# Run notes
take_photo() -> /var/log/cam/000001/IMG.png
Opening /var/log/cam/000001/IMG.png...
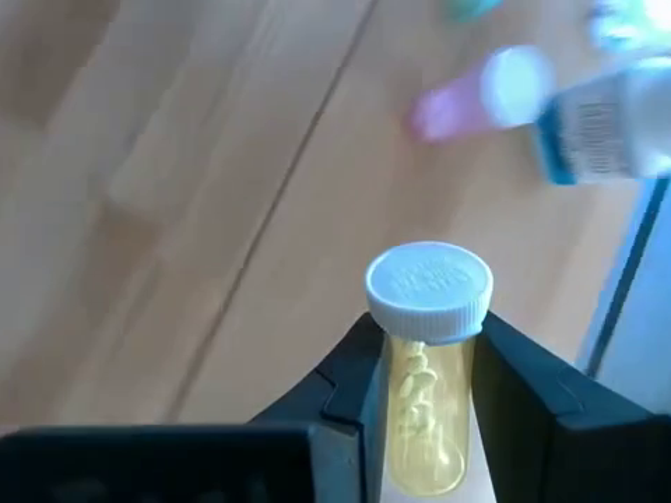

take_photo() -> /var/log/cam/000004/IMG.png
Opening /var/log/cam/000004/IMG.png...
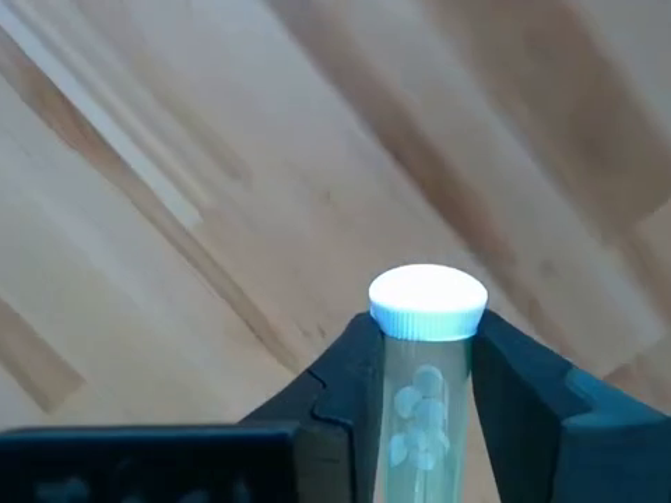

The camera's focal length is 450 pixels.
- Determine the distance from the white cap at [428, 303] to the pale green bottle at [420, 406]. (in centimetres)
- Approximately 2.4 cm.
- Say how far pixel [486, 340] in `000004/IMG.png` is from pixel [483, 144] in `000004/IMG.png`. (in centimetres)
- Approximately 10.4 cm.
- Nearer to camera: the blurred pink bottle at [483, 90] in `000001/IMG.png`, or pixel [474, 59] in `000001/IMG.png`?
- The blurred pink bottle at [483, 90] in `000001/IMG.png`.
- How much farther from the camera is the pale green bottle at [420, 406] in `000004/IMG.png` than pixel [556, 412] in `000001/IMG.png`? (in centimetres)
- 4.1 cm.
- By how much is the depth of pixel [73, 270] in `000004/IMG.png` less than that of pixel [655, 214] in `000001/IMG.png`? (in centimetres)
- 142.0 cm.
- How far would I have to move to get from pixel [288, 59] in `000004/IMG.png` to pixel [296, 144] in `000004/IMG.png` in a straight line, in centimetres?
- Approximately 3.2 cm.
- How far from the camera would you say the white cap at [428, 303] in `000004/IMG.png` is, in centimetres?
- Approximately 9.3 cm.
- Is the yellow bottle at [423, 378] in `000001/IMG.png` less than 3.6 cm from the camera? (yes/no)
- No.
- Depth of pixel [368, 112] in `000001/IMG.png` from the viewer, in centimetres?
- Approximately 19.5 cm.
